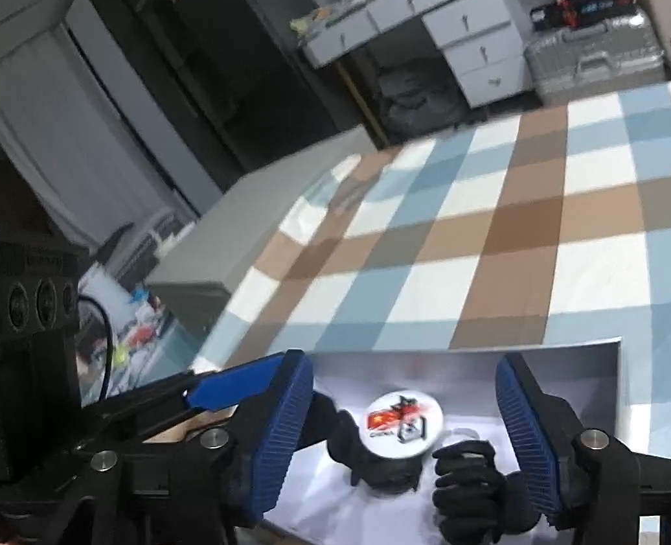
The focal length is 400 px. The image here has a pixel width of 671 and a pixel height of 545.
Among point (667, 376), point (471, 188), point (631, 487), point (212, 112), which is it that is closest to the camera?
point (631, 487)

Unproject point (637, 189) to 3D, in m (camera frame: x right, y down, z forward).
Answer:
(0.222, -0.061, 0.230)

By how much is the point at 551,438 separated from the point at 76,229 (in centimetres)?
342.6

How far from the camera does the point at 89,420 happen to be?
157mm

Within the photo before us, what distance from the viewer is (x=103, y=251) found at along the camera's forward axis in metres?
2.019

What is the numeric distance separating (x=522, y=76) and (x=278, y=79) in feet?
3.923

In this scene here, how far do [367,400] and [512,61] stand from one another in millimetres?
1563

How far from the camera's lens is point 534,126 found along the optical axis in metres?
0.396

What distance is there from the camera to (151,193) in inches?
124.90

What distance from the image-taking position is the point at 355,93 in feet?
6.240

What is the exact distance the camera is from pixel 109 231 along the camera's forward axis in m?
2.907

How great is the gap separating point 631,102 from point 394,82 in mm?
1686

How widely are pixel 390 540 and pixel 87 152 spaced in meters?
3.538

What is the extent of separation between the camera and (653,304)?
0.167m

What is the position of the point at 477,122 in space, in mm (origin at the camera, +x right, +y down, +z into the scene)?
(630, -684, 1642)

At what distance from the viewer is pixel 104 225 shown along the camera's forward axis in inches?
113.27

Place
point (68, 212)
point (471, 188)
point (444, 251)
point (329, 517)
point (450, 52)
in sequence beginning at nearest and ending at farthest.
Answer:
point (329, 517), point (444, 251), point (471, 188), point (450, 52), point (68, 212)

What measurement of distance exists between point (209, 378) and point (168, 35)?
2.644 metres

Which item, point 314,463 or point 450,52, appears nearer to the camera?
point 314,463

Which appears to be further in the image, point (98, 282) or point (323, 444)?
point (98, 282)

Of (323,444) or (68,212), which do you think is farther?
(68,212)

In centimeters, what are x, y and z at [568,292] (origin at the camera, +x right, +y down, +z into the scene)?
(14.2, 1.4, 21.5)

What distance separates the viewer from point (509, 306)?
0.239 meters
